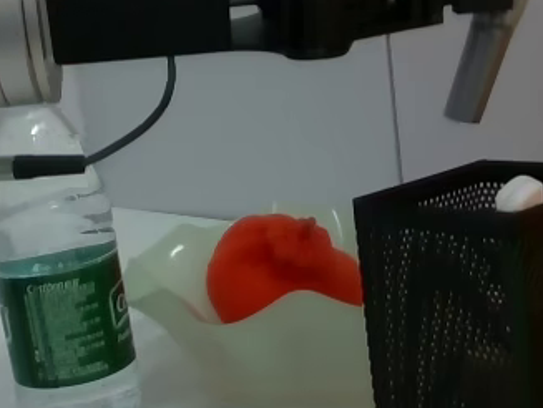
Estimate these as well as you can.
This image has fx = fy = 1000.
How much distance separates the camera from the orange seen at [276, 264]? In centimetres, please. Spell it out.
Fifty-three centimetres

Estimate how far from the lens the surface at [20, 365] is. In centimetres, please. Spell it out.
Forty-five centimetres

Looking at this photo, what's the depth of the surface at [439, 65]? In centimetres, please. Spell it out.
Sixty-nine centimetres

